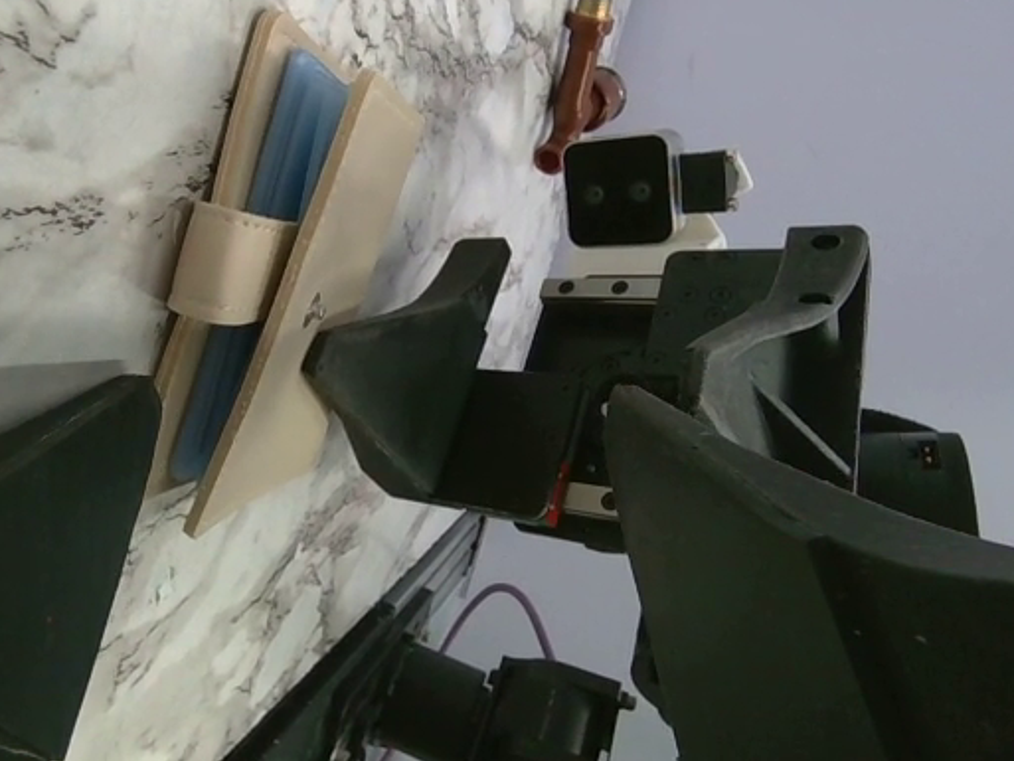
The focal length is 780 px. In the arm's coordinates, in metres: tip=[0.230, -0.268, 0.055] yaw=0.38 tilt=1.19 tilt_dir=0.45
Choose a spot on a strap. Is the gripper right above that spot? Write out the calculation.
Strap: pixel (234, 250)
Spot straight below the gripper: (246, 364)
Offset right in the picture ≈ 0.009 m
Offset up in the picture ≈ 0.022 m
Picture right, in the arm's axes = (cos(yaw), sin(yaw)) = (cos(0.38), sin(0.38)) = (0.929, 0.371)
Picture up, in the arm's axes = (-sin(yaw), cos(yaw)) = (-0.371, 0.929)
Move = offset right × picture right + offset up × picture up = 0.009 × (0.929, 0.371) + 0.022 × (-0.371, 0.929) = (0.000, 0.024) m
New position = tip + move = (0.230, -0.268) + (0.000, 0.024) = (0.230, -0.244) m
Distance to move = √(0.000² + 0.024²) = 0.024 m
Lined up (within 0.02 m)? 0.024 ≥ 0.02, so no
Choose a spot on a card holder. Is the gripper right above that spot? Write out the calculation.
Card holder: pixel (277, 277)
Spot straight below the gripper: (246, 364)
Offset right in the picture ≈ 0.018 m
Offset up in the picture ≈ 0.008 m
Picture right, in the arm's axes = (cos(yaw), sin(yaw)) = (cos(0.38), sin(0.38)) = (0.929, 0.371)
Picture up, in the arm's axes = (-sin(yaw), cos(yaw)) = (-0.371, 0.929)
Move = offset right × picture right + offset up × picture up = 0.018 × (0.929, 0.371) + 0.008 × (-0.371, 0.929) = (0.014, 0.014) m
New position = tip + move = (0.230, -0.268) + (0.014, 0.014) = (0.244, -0.254) m
Distance to move = √(0.014² + 0.014²) = 0.01980 m
Lined up (within 0.02 m)? 0.01980 < 0.02, so yes
